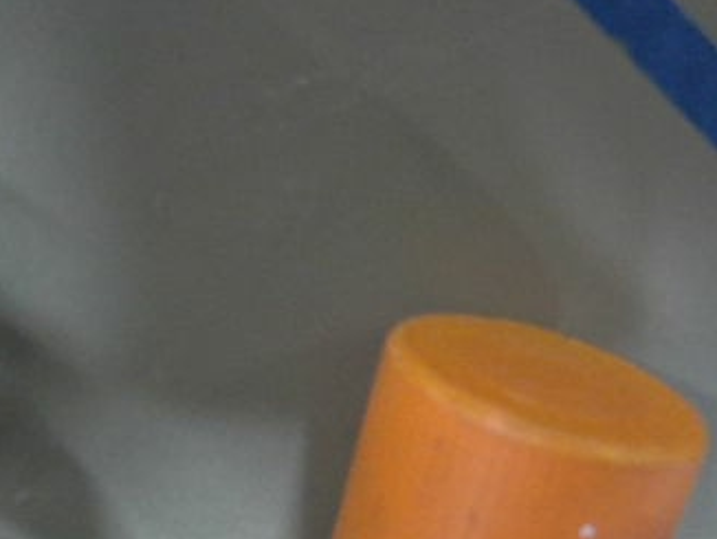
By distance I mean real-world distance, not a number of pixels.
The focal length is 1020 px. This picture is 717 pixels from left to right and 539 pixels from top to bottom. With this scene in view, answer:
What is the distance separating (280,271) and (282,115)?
0.078 ft

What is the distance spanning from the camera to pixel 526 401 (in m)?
0.13

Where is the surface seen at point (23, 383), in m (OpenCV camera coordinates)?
(-0.053, 0.018, 0.158)

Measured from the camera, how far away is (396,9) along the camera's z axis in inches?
5.84

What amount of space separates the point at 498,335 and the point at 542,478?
0.03 metres

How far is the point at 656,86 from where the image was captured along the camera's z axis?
0.509 feet

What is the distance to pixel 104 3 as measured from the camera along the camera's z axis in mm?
144

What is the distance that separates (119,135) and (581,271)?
0.243 feet

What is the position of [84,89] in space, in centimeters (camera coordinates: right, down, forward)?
(-3.9, -2.6, 14.7)

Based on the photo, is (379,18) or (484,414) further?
(379,18)

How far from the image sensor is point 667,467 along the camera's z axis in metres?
0.13

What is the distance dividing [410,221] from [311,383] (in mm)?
31

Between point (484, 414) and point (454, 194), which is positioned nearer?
point (484, 414)

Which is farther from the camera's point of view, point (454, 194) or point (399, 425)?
point (454, 194)

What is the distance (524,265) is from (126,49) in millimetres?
68

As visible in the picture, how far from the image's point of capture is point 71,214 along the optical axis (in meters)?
0.15

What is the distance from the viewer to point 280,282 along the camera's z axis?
158mm

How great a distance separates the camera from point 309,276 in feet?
0.52

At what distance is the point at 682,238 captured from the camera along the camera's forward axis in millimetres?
163

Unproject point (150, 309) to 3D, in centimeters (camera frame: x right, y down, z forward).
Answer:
(-3.2, 0.6, 15.7)

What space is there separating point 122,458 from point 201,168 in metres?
0.05
